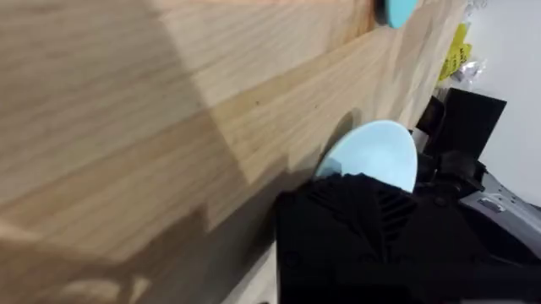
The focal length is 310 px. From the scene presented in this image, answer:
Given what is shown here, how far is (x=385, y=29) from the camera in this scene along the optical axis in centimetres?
21.5

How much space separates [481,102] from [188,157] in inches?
96.69

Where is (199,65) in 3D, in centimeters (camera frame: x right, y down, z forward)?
(-1.7, -2.2, 7.6)

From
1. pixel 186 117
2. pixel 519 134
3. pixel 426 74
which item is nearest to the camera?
pixel 186 117

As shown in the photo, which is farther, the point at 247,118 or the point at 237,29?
the point at 247,118

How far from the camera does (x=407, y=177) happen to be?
223mm

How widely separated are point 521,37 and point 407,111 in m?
1.996

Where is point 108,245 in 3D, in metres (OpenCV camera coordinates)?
(-0.038, 0.021, 0.073)

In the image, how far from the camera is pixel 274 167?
139 millimetres

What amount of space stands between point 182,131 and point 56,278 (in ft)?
0.136

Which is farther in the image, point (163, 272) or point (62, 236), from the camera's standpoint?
point (163, 272)

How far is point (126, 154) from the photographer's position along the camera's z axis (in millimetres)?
67

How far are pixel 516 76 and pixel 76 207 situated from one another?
8.431 feet

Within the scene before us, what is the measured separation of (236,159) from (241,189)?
0.017m

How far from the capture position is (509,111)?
2.032 meters

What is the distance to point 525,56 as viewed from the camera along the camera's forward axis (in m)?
1.922

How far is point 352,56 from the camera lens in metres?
0.177

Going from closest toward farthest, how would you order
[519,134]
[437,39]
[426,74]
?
[437,39]
[426,74]
[519,134]

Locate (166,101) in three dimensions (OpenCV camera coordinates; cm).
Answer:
(-2.4, -1.2, 7.2)

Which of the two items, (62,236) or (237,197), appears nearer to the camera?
(62,236)

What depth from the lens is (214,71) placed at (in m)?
0.082

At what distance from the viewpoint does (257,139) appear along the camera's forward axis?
116 mm

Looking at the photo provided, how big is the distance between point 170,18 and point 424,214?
0.140 m
